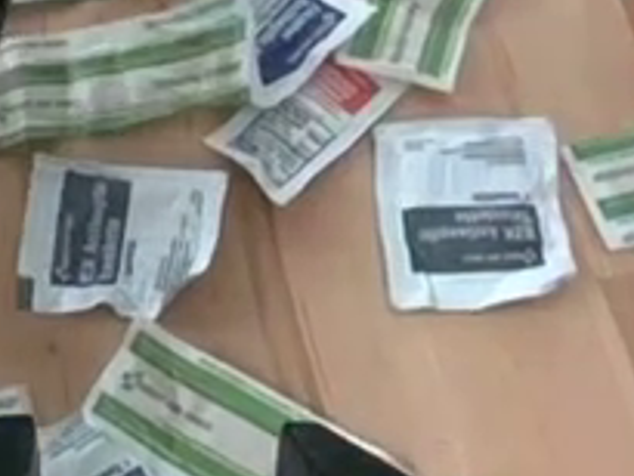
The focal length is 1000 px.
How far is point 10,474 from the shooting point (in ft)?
0.279

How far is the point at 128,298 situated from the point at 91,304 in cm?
1.0

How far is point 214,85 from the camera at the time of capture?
0.300 meters

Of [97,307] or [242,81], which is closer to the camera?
[97,307]

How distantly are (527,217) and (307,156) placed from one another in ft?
0.205

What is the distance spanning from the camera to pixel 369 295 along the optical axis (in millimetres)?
284

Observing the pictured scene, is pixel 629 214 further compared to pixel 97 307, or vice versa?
pixel 629 214

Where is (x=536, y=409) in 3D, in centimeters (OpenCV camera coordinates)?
(5.5, 4.5, 27.9)

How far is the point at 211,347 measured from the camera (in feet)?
0.884

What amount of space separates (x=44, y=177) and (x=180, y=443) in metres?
0.086

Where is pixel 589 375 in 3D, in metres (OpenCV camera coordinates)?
(0.069, 0.037, 0.286)

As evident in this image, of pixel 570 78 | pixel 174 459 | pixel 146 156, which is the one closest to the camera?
pixel 174 459

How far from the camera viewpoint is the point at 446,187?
299mm

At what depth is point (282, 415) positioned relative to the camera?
0.865 ft

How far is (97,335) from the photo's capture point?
0.264 metres

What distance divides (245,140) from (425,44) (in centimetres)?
6.3

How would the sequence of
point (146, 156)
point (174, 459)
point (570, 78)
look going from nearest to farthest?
point (174, 459) → point (146, 156) → point (570, 78)

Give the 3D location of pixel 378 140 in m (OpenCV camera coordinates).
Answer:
(0.016, -0.028, 0.302)

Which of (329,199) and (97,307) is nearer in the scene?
(97,307)

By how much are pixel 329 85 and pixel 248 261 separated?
0.198 feet

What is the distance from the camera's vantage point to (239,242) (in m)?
0.284

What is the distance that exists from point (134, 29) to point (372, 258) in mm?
98

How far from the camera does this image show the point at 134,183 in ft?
0.928
